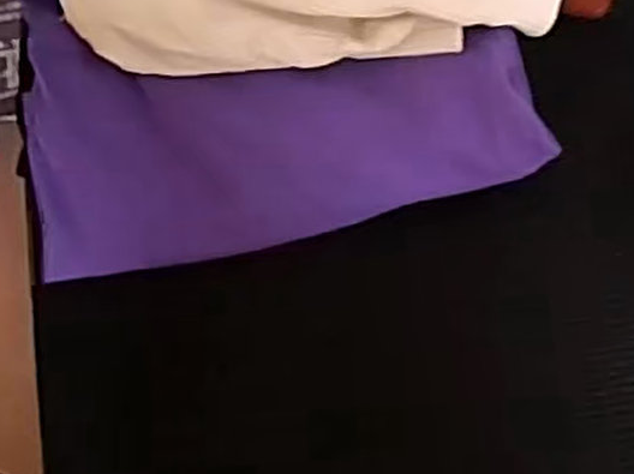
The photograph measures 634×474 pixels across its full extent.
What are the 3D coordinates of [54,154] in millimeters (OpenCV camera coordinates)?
(-146, -47, 524)

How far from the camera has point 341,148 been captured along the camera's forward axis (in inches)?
19.47

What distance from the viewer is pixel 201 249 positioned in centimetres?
50.8

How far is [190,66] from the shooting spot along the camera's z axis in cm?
49.2

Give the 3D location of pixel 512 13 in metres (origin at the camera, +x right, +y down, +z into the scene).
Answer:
(0.106, -0.122, 0.500)

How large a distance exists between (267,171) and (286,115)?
0.031 meters

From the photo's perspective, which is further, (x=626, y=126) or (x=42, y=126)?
(x=626, y=126)

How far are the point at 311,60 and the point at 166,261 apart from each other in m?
0.133

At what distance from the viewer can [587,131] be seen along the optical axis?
0.590 m

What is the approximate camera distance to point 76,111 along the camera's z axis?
518 mm

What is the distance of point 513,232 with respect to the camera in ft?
1.933

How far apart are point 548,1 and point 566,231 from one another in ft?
0.503

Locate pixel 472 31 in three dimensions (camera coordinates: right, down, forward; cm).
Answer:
(8.5, -11.2, 50.1)

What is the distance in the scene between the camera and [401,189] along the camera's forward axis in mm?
502

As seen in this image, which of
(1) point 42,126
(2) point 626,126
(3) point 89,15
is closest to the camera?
(3) point 89,15

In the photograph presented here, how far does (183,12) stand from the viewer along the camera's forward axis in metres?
0.470

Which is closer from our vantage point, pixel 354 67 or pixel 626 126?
pixel 354 67

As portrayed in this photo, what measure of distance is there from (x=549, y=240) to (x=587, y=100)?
3.68 inches

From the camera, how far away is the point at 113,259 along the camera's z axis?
508 millimetres

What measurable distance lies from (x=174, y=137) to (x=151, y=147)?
0.045 feet

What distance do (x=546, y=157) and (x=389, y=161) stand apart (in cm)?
9.2

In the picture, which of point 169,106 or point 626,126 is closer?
point 169,106

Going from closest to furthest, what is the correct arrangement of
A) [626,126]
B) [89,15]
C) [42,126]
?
[89,15] < [42,126] < [626,126]
